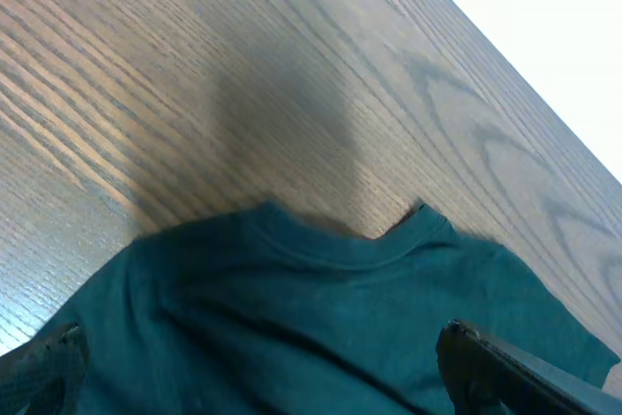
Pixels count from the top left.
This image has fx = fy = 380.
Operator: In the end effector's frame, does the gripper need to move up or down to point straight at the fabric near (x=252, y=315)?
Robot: Down.
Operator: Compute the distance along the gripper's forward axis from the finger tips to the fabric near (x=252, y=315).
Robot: Around 11.9 centimetres.
